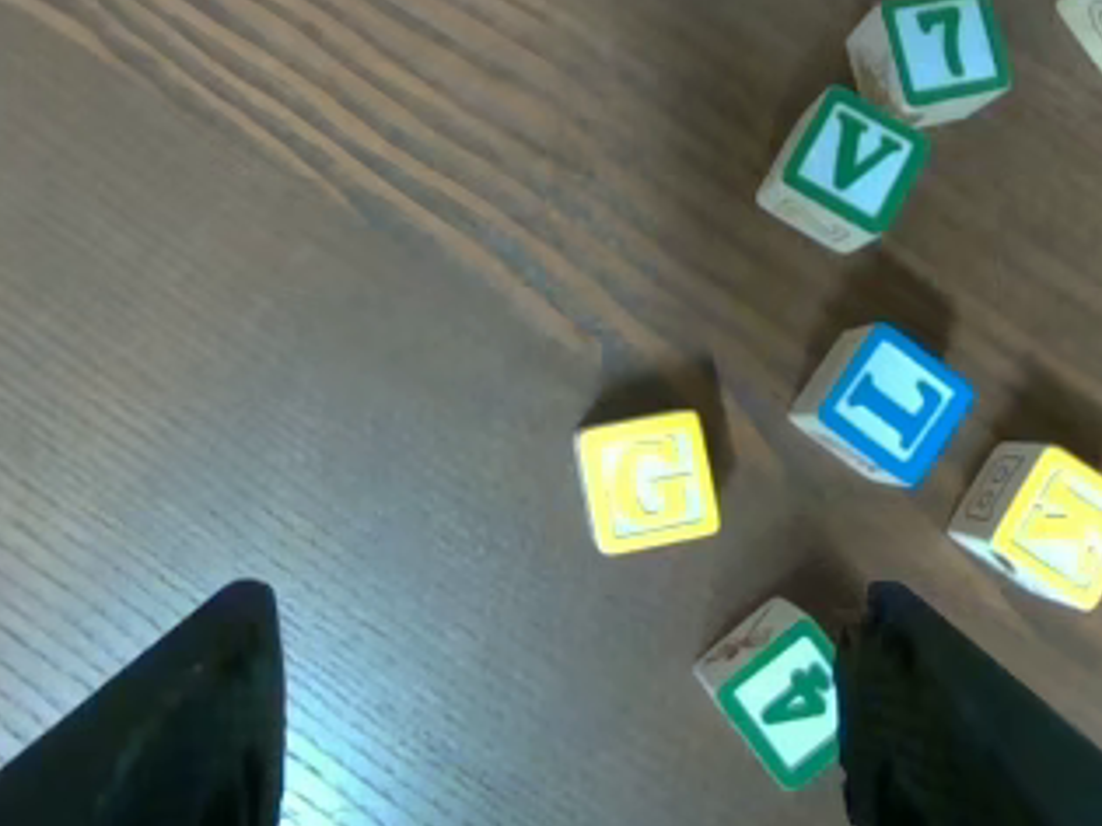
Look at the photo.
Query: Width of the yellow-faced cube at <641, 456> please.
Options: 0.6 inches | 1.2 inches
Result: 1.2 inches
